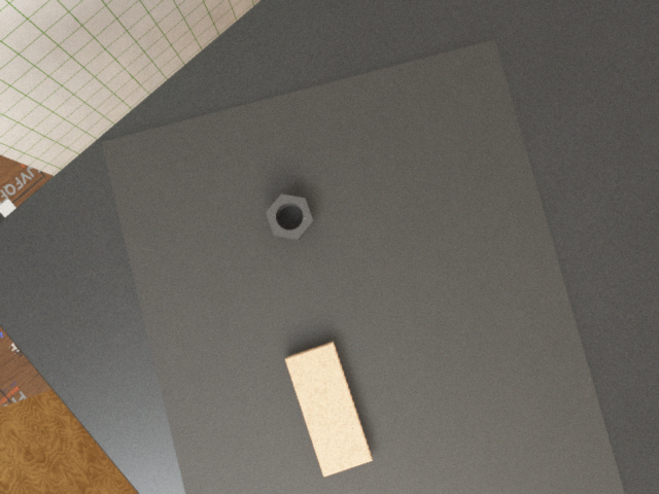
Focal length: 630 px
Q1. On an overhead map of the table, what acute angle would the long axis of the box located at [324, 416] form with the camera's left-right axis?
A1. 71°

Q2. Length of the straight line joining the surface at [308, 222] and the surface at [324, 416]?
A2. 14.7 cm

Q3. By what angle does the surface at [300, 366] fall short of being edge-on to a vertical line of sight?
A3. 90°

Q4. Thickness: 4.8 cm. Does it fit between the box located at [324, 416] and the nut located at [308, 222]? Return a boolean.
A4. True

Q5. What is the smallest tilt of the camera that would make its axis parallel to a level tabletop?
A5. 86°

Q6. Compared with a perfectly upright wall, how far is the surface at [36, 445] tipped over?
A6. 0°

